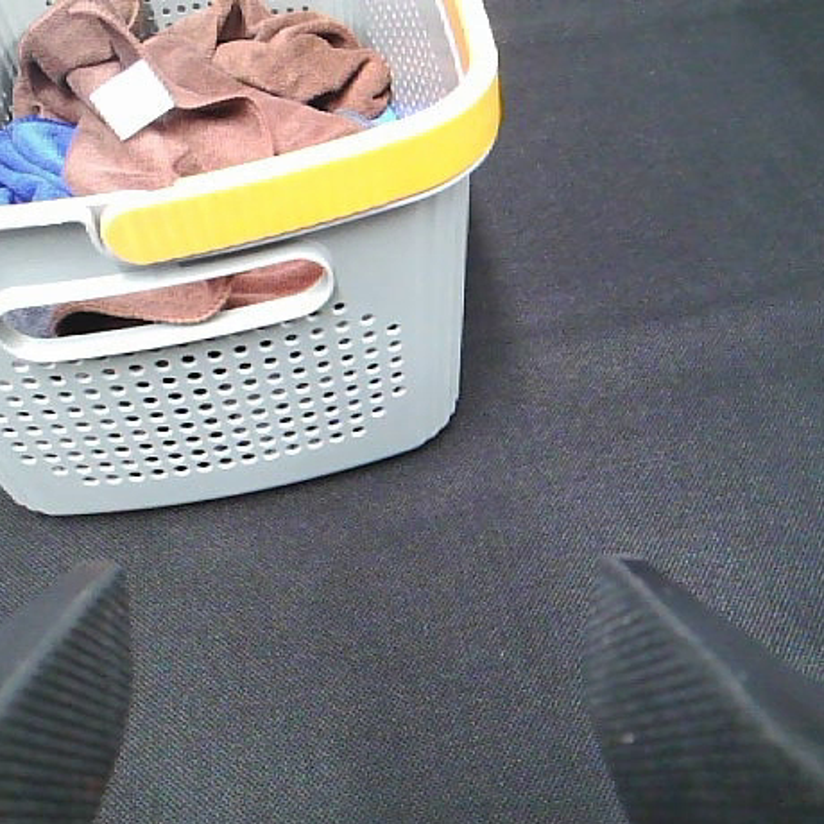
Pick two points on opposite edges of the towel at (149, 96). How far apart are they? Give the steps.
Physical size: about 22.9 cm
Opposite edges: (15, 96), (387, 96)
Size in pixels = 387 - 15 = 372 px
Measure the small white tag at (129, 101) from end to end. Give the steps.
Physical size: about 3.3 cm
Opposite edges: (104, 118), (160, 81)
Size in pixels = sqrt((160 - 104)^2 + (118 - 81)^2) = 67 px
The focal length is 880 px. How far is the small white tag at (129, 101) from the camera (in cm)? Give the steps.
Depth = focal length * physical size / size in pixels = 880 * 3.3 / 67 = 43.3 cm
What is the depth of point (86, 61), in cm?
50.4
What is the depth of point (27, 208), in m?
0.28
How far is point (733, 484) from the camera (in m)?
0.41
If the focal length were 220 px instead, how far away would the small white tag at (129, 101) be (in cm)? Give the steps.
Depth = focal length * physical size / size in pixels = 220 * 3.3 / 67 = 10.8 cm
